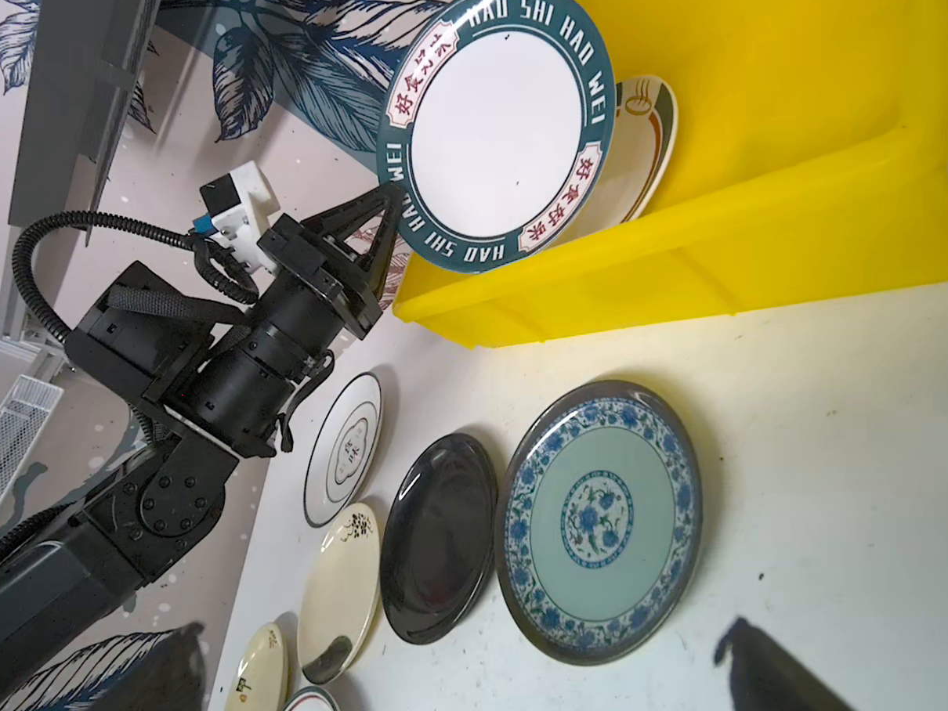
sideways offset the lettered plate seen at (498, 117) vs gripper
1) 2.6 cm right 2) 2.6 cm left
1

Is the blue-patterned dish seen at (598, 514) right of the gripper or left of it?
1) right 2) left
1

How far forward must the end effector still travel before its fingertips draw level with the lettered plate seen at (498, 117)?
1) 207.6 cm 2) 60.9 cm 3) 33.0 cm 4) 112.5 cm
3

Estimate the vertical offset, in the gripper's frame, from the end-effector axis to the lettered plate seen at (498, 117).
1) 5.9 cm down 2) 5.9 cm up
2

